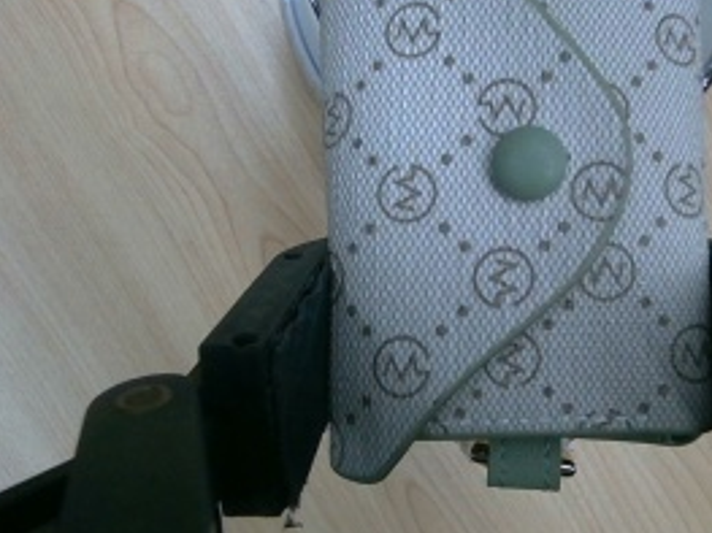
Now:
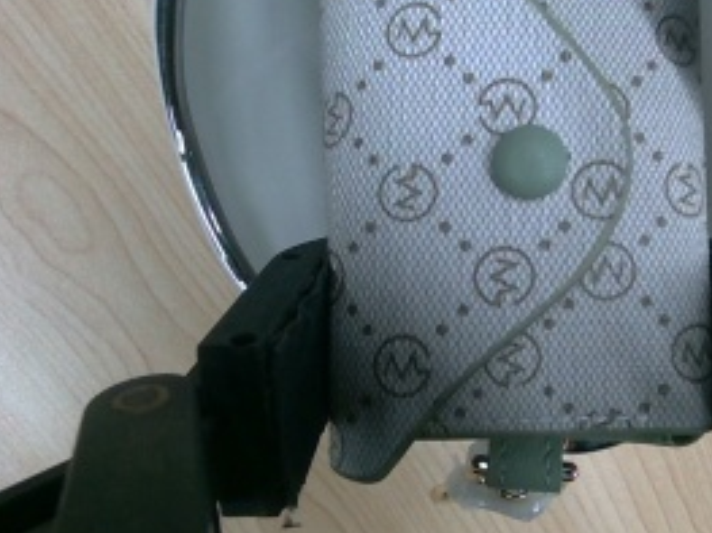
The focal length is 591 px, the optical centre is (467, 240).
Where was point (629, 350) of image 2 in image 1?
moved
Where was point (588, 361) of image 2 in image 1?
moved
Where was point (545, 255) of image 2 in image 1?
moved
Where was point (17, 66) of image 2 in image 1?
out of view
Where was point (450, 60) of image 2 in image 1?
moved
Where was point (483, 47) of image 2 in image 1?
moved
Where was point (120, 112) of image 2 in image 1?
[218, 9]
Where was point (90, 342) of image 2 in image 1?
[184, 186]
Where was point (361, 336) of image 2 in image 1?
moved
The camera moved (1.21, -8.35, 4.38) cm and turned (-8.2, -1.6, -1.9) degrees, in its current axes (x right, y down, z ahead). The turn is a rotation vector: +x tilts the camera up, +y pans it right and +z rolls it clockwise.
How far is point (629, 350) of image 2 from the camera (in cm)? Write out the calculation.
Same point in image 1: it moved, so can't triangulate
Depth ≈ 7.8 cm
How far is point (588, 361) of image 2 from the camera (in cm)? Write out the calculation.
Same point in image 1: it moved, so can't triangulate
Depth ≈ 7.7 cm
